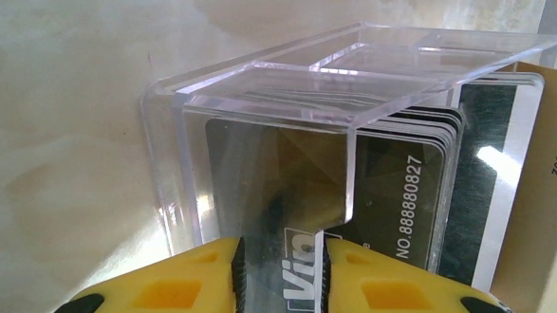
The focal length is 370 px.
Prompt: Which direction would be a mistaken instruction for sliding from the tan card at (550, 174) over to the dark card at (399, 174) in this image, right or left?
A) left B) right
Response: B) right

Prompt: Suppose the tan card at (550, 174) is pushed on its left side, camera view. Does it slide toward the dark card at (399, 174)?
A) yes B) no
Response: B) no

